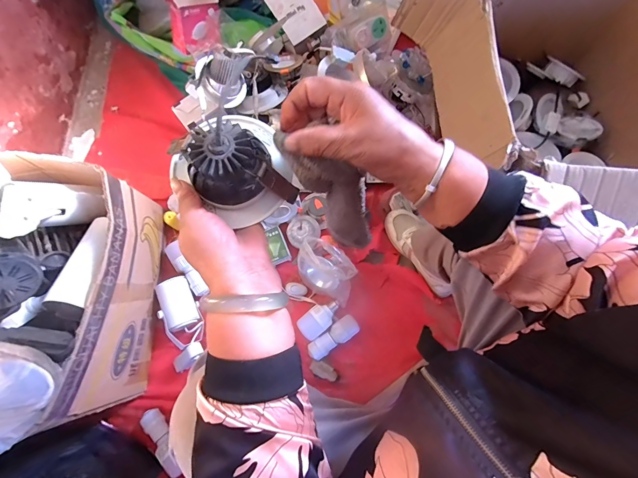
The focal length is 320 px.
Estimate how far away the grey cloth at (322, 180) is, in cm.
30.7
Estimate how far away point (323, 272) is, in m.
0.69
